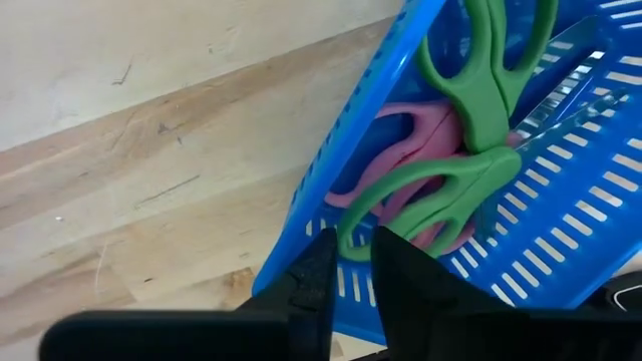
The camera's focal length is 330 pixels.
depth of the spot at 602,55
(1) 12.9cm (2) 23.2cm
1
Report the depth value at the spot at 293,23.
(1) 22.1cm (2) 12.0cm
2
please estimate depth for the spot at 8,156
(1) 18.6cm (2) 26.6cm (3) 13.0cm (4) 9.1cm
3
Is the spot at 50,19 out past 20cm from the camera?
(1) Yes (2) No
2
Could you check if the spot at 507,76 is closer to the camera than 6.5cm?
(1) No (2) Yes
1
